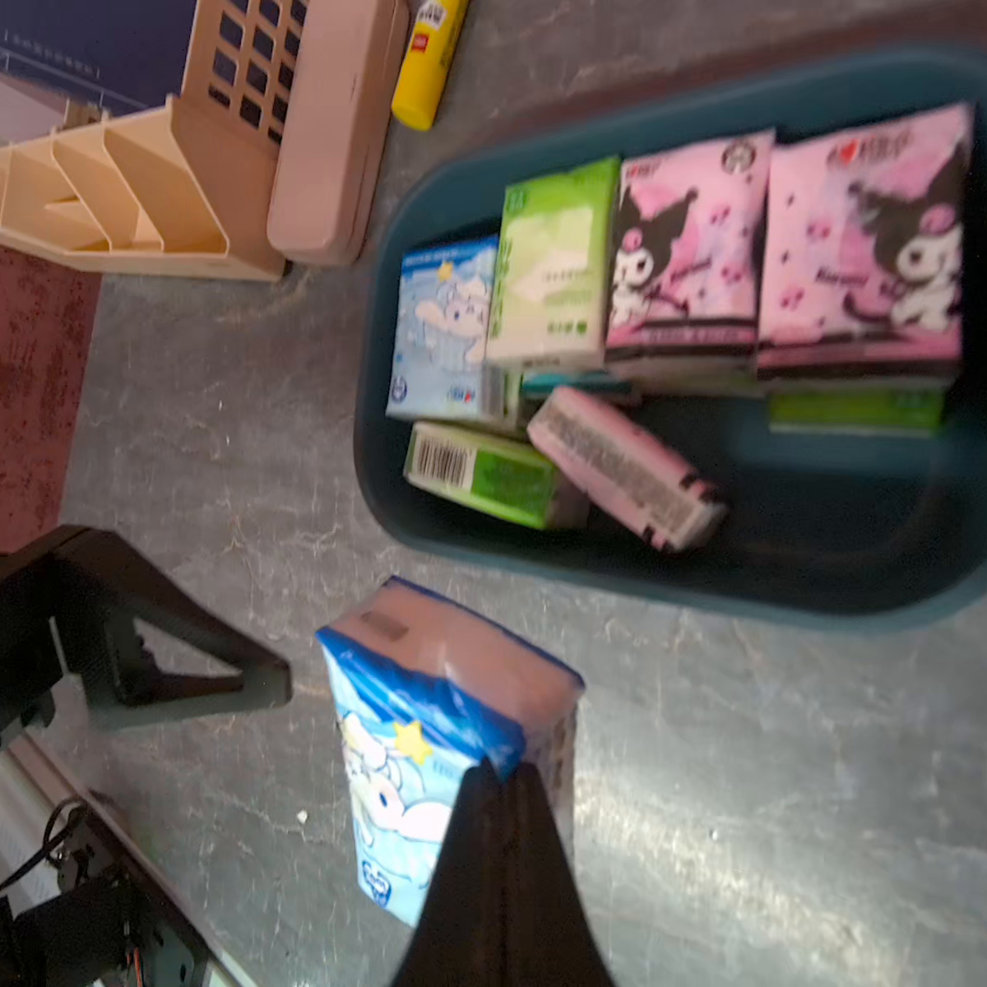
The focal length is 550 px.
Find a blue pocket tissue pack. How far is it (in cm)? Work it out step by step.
Pixel: (444, 382)
Edges: (446, 246), (446, 419)
Size in pixels = 419 - 246 = 173 px
Physical size ~ 7.4 cm
Distance from the camera = focal length * physical size / size in pixels = 550 * 7.4 / 173 = 23.5 cm
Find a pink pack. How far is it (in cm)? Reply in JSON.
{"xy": [861, 285], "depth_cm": 16.6}
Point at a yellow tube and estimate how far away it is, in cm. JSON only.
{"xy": [411, 80], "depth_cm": 31.9}
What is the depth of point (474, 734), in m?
0.09
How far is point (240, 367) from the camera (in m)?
0.42
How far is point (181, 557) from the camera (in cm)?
44.4
